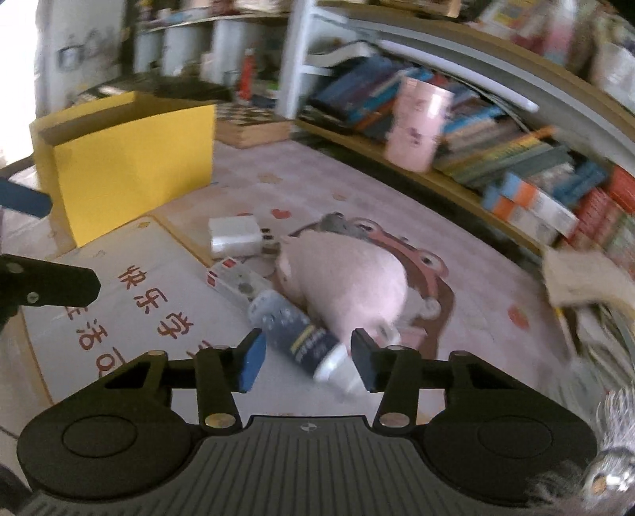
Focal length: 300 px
> Reading the picture downward from its upper edge, which comes last, the pink plush pig or the pink cup?
the pink plush pig
> In the OpenGL convention, where the camera looks down the negative z axis, which object has the more negative z value, the pink cup or the pink plush pig?
the pink cup
> If a banner gradually covered the image from the bottom up, which of the pink plush pig or the pink cup would be hidden first?
the pink plush pig
> Pulling the pink cup toward the side edge of the photo it's closest to: left or right?
right
